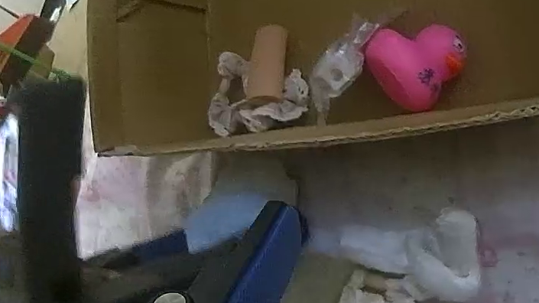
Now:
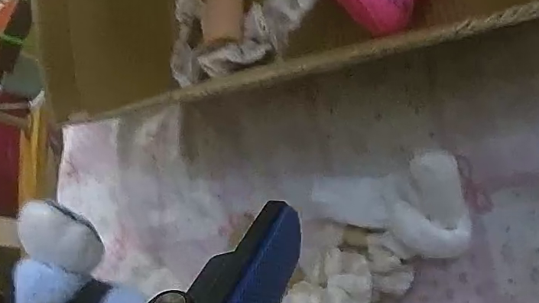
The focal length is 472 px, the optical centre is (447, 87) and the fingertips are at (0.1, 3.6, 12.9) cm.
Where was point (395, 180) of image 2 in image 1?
[418, 233]
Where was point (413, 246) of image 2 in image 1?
[430, 290]
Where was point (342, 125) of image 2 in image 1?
[371, 184]
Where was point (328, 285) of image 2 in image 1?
out of view
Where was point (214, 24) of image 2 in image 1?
[258, 83]
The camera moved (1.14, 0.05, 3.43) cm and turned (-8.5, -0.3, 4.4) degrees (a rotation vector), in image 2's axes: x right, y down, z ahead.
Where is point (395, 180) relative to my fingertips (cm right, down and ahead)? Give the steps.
Match in image 1: (418, 233)
Lens distortion: small
Without the rotation = (418, 233) rotated by (8.5, 0.3, -4.4) degrees = (430, 161)
Disparity in x = 430 − 395 = 35 px
Pixels from centre = 430 − 447 = -17 px
Depth = (focal length × move right − pixels from centre × move ahead) ÷ disparity = (472 × 1.14 − (-17) × 3.43) ÷ 35 = (538.08 − (-58.31)) ÷ 35 = 596.39 ÷ 35 = 17.0 cm
Right of the camera = (x − centre x) × depth ÷ focal length = (395 − 447) × 17.0 ÷ 472 = -1.9 cm
Down from the camera = (y − centre y) × depth ÷ focal length = (180 − 87) × 17.0 ÷ 472 = 3.3 cm
From the fingertips = (right, down, depth) − fingertips = (-1.9, 3.3, 17.0) − (0.1, 3.6, 12.9) = (-2.0, -0.3, 4.1) cm
Between the fingers? no
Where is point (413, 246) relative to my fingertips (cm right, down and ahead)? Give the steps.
Match in image 1: (430, 290)
Lens distortion: too large to triangulate
Depth ≈ 15.7 cm
Right of the camera ≈ -1.2 cm
Down from the camera ≈ 5.5 cm
From the fingertips = (right, down, depth) − fingertips = (-1.2, 5.5, 15.7) − (0.1, 3.6, 12.9) = (-1.3, 1.9, 2.8) cm
Between the fingers? no
